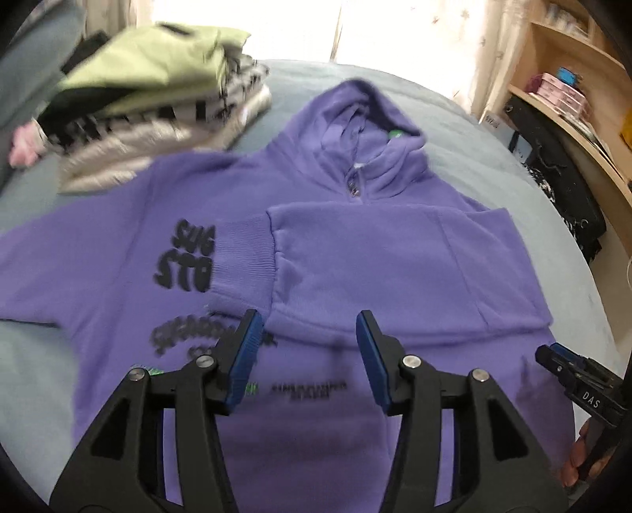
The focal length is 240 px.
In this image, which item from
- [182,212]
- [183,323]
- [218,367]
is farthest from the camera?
[182,212]

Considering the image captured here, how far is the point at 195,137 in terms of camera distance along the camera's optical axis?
245 millimetres

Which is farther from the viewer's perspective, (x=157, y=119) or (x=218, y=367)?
(x=157, y=119)

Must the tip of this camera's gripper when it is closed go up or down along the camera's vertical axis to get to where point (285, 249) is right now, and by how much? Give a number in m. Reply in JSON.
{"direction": "up", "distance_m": 0.035}

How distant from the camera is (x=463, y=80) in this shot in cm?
97.9

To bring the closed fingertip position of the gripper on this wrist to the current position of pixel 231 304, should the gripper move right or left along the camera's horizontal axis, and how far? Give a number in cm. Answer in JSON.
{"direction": "left", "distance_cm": 5.8}

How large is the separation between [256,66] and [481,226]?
447 mm

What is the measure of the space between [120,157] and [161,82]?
0.12 m

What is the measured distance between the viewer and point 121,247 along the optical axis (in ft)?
0.59

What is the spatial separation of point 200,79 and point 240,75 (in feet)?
0.39

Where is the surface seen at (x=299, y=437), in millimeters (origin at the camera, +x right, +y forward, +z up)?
(-7, 121, -119)

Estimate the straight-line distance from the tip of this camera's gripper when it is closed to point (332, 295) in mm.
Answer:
56

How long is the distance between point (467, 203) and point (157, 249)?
0.40m

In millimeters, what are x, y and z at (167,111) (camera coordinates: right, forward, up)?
(-168, 211, 162)

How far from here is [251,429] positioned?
0.393ft

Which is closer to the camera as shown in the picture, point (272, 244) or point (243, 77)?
point (272, 244)

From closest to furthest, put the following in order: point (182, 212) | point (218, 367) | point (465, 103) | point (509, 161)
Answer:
point (218, 367), point (182, 212), point (509, 161), point (465, 103)

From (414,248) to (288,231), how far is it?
12.2cm

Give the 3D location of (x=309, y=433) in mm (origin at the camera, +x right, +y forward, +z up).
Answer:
(-1, 123, -117)

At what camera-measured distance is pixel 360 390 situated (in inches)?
5.72

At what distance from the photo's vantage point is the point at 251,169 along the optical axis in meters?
0.27

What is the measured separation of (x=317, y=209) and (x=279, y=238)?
0.166 feet

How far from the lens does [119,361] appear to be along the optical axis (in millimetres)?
126

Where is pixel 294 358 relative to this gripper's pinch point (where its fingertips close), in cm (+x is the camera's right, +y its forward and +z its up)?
(-1.1, 2.4, -3.9)

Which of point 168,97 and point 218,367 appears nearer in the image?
point 218,367

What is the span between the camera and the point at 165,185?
225 mm

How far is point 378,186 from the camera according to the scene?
0.949ft
